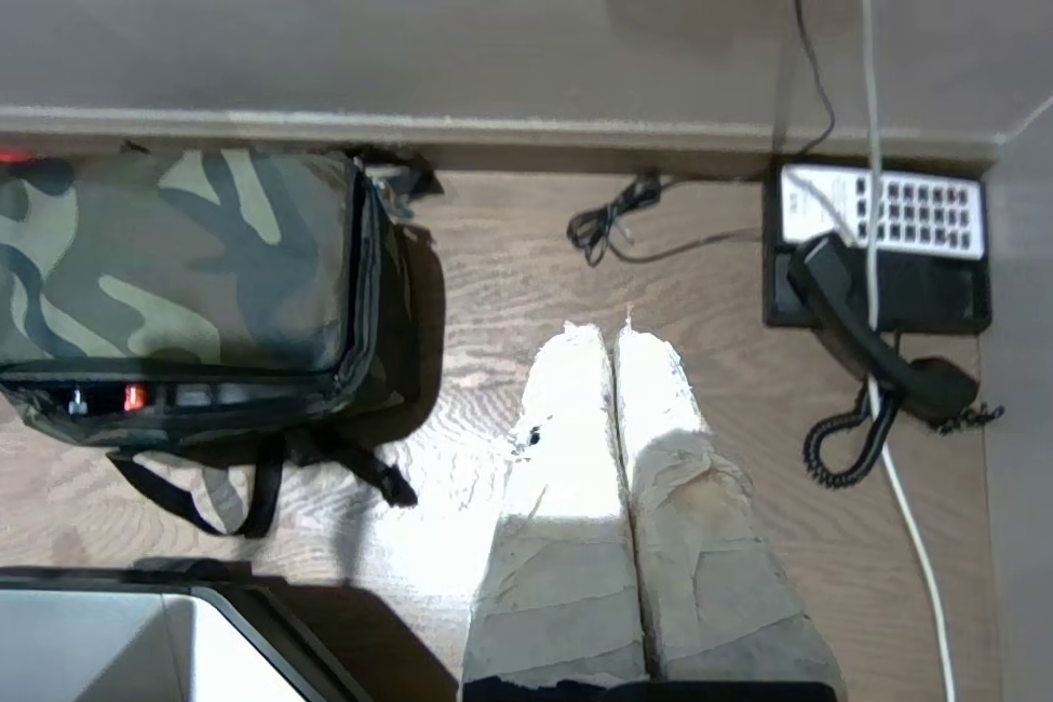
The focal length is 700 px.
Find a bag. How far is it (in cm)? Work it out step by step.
Pixel: (183, 311)
Edges: (184, 151), (184, 517)
Size in pixels = 517 - 151 = 366 px
Actual size ≈ 30.8 cm
Depth = focal length · actual size / size in pixels = 700 · 30.8 / 366 = 58.9 cm
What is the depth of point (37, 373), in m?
0.549
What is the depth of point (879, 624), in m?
0.657
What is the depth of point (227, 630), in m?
0.421
